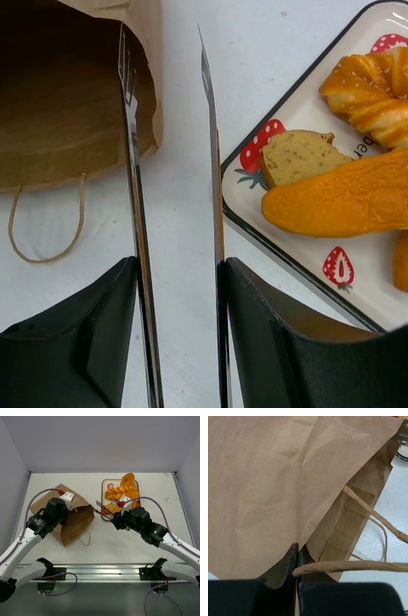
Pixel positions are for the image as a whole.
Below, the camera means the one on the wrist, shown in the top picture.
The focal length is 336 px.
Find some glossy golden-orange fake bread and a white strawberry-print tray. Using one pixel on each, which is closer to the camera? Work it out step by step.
Glossy golden-orange fake bread: at (354, 199), depth ≈ 27.6 cm
White strawberry-print tray: at (363, 25), depth ≈ 40.9 cm
Compare the depths: 27.6 < 40.9
Closer to the camera: glossy golden-orange fake bread
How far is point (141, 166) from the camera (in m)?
0.387
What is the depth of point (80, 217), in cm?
37.3
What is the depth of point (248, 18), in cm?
44.0
